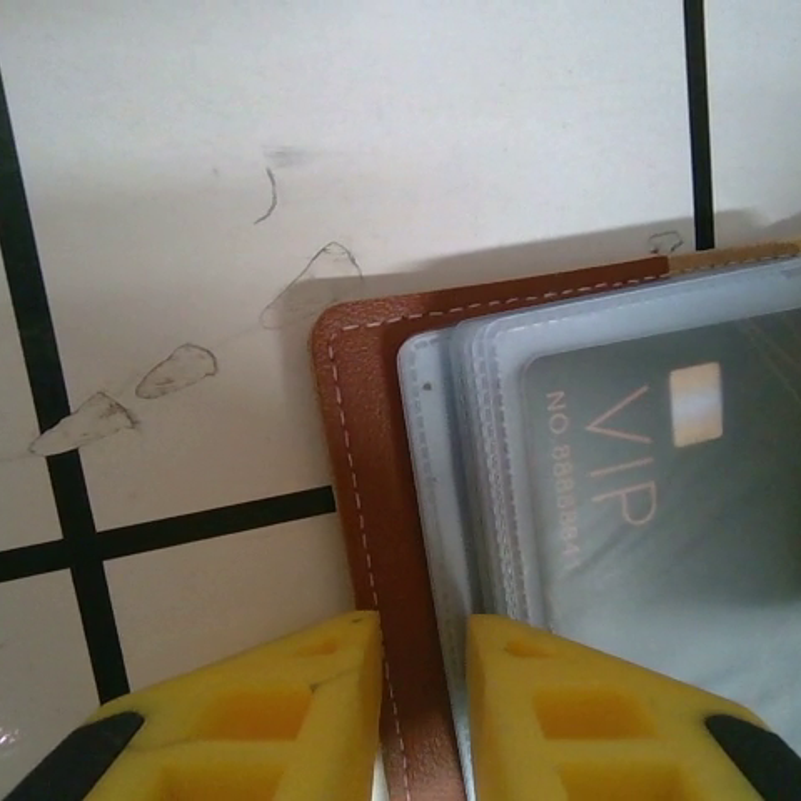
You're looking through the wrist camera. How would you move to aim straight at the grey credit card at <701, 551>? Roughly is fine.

right: 4 centimeters and up: 1 centimeter

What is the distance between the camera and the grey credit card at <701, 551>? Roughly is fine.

9 centimeters

